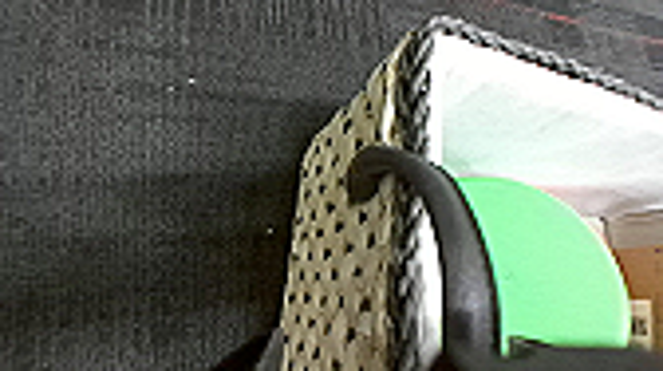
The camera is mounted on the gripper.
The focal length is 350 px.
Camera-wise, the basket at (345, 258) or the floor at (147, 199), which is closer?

basket

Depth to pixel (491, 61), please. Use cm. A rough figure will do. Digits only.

18

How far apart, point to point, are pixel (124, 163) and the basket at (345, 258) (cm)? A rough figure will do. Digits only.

19

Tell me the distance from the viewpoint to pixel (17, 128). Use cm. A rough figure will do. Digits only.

24

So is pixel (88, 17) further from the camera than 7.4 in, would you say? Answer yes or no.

Yes.

